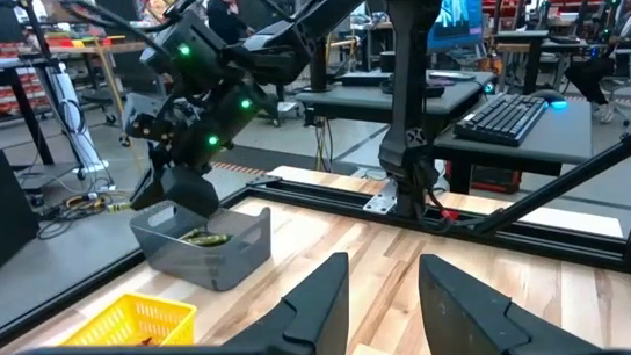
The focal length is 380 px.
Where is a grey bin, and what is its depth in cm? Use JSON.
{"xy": [215, 268], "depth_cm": 52.8}
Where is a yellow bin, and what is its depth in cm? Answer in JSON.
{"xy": [143, 317], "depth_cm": 46.7}
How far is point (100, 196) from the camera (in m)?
2.82
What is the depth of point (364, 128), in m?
4.18
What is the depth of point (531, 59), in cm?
329.2
